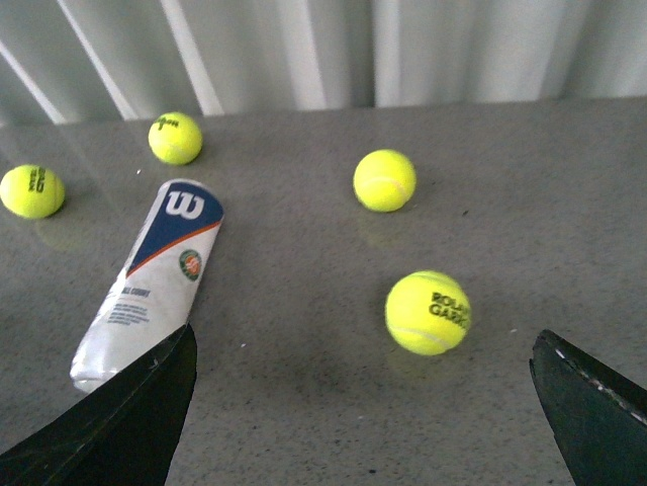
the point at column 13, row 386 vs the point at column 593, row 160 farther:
the point at column 593, row 160
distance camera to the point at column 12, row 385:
0.377 meters
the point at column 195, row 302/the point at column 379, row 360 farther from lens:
the point at column 195, row 302
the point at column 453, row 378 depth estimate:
0.329 meters
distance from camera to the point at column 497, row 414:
0.307 meters
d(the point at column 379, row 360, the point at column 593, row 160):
0.366 meters
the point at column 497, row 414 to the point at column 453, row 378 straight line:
0.041 meters
